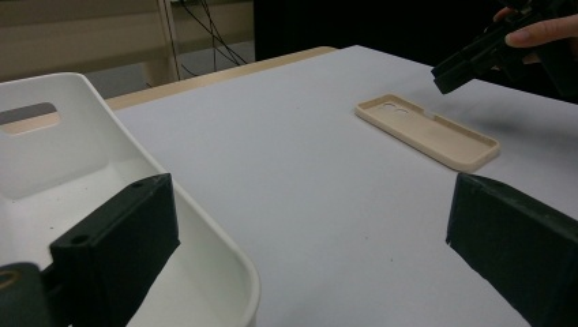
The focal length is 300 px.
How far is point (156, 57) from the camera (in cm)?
155.7
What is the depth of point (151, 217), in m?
0.08
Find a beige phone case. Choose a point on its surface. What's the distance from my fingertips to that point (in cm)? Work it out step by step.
Where the fingertips would meet: pixel (313, 182), depth: about 11.4 cm
Beige phone case: pixel (454, 145), depth: about 35.6 cm
Forward = object depth - fingertip depth = 35.6 - 11.4 = 24.2 cm
Right of the fingertips: about 19.2 cm
Down from the fingertips: about -2.9 cm
Total distance = sqrt(forward^2 + right^2 + down^2) = sqrt(24.2^2 + 19.2^2 + (-2.9)^2) = 31.0 cm
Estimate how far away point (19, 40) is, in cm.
118.2
